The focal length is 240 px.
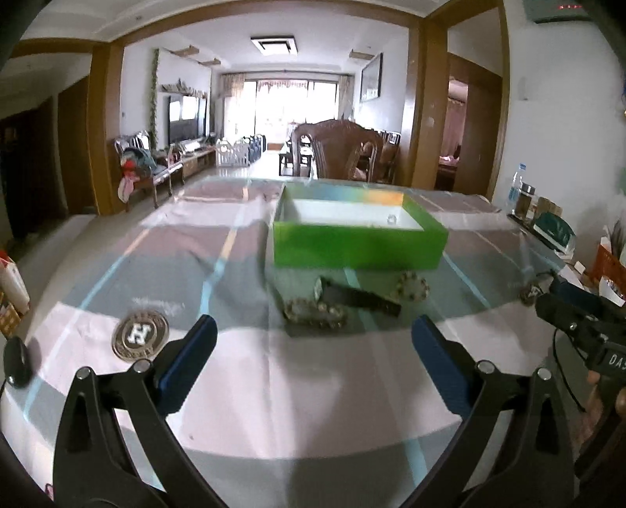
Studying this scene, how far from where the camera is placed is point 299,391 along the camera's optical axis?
18.8 cm

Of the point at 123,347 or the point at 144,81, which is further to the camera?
the point at 144,81

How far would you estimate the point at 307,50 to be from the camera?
11.368 ft

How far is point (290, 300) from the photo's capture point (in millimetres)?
295

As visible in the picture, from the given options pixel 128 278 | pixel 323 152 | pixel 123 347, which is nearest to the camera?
pixel 123 347

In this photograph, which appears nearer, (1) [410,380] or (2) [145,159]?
(1) [410,380]

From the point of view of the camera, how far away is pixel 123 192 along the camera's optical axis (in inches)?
87.66

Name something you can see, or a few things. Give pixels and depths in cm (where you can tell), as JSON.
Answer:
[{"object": "round H-logo badge", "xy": [140, 334], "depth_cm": 21.2}, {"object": "green box", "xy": [360, 244], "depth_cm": 34.1}, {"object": "black-strapped watch", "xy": [352, 295], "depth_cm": 28.1}, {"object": "green packet", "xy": [554, 231]}, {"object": "bead bracelet", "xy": [413, 287]}, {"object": "chain bracelet", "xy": [315, 313]}]

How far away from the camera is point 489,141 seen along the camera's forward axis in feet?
7.423

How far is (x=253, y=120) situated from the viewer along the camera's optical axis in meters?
5.216

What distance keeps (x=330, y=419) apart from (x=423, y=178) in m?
2.483

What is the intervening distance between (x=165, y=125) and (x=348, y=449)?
4.530 m

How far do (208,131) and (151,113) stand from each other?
2.260 metres

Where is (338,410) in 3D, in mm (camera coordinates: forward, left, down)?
(173, -22, 141)

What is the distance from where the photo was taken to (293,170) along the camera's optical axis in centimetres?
111.6

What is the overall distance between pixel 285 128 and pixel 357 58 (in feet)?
8.345

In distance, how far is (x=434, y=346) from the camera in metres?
0.083

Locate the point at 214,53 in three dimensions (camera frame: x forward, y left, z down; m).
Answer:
(3.227, 1.909, -3.766)
